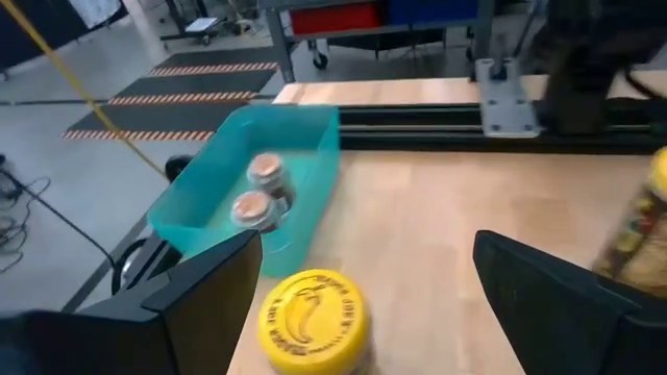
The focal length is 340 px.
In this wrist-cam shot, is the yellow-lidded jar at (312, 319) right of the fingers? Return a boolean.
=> false
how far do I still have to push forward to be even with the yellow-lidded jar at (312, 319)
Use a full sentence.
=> The yellow-lidded jar at (312, 319) lies ahead of the gripper tips, along the gripper axis, by 0.017m.
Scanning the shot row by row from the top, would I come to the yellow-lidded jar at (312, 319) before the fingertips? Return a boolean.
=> False.
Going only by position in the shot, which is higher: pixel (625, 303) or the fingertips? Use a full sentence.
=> In the shot, the fingertips appear higher than pixel (625, 303).
